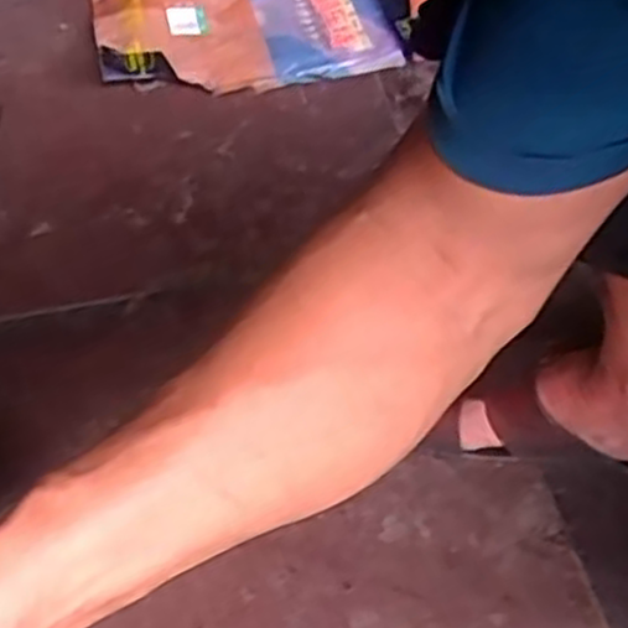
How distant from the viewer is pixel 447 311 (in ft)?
1.104

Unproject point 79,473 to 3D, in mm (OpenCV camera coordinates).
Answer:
(-80, 55, 312)

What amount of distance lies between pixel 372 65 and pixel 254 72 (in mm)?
110

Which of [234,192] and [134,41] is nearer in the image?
[234,192]

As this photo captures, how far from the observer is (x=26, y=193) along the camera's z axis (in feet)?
2.569

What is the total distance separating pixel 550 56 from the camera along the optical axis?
0.277 metres

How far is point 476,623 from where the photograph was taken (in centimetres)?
54.5

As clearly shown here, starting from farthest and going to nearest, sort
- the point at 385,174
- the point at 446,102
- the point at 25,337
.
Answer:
the point at 25,337 → the point at 385,174 → the point at 446,102

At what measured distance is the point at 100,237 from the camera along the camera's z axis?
75.2 centimetres

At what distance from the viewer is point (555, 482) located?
603 mm

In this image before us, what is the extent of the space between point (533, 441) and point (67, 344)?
1.116ft

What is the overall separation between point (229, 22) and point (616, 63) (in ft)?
2.215

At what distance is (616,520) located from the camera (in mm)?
587

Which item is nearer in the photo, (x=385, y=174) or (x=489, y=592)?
(x=385, y=174)

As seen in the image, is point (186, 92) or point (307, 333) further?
point (186, 92)

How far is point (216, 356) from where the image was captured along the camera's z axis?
32.9 cm

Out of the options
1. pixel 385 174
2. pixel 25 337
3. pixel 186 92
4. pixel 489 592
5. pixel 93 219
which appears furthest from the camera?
pixel 186 92

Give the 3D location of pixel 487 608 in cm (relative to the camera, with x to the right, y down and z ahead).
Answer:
(10.2, 17.4, 55.0)

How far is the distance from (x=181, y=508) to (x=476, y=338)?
12.4cm

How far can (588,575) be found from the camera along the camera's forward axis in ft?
1.855

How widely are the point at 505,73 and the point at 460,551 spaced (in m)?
0.364

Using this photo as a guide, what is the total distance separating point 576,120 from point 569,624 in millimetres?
358

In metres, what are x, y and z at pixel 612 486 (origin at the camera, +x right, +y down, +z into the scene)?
(0.191, 0.110, 0.602)
